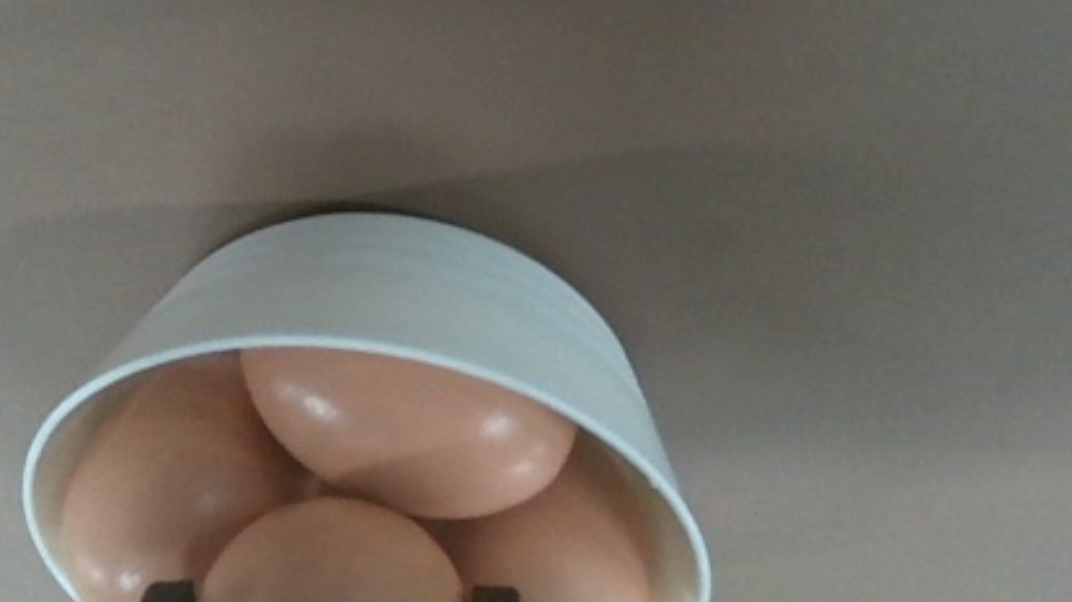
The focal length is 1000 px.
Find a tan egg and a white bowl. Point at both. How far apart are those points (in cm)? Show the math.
Tan egg: at (430, 443), depth: about 15.2 cm
White bowl: at (378, 282), depth: about 14.9 cm
Gap in the image plane: about 2.5 cm
Depth gap = 15.2 - 14.9 = 0.3 cm
Distance = sqrt(gap in the image plane^2 + depth gap^2) = sqrt(2.5^2 + 0.3^2) = 2.5 cm
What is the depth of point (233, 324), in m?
0.144
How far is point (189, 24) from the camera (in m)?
0.161
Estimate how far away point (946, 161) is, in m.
0.160
